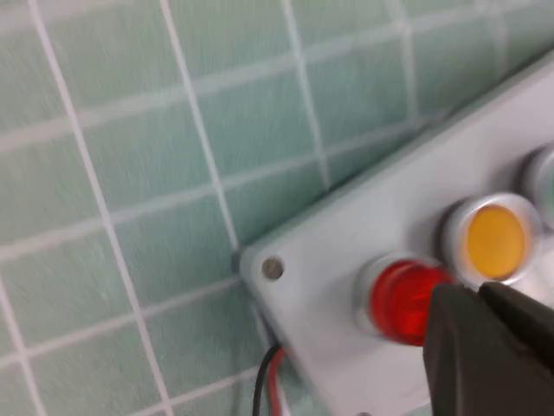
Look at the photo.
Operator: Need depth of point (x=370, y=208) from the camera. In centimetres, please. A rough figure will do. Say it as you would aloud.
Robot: Eighteen centimetres.
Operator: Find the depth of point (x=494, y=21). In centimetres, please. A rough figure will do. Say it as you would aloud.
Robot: Twenty-five centimetres.
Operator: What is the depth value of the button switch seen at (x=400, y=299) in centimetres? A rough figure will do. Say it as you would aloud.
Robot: Sixteen centimetres.
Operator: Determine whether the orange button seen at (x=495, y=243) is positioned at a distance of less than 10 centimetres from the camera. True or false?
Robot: False.
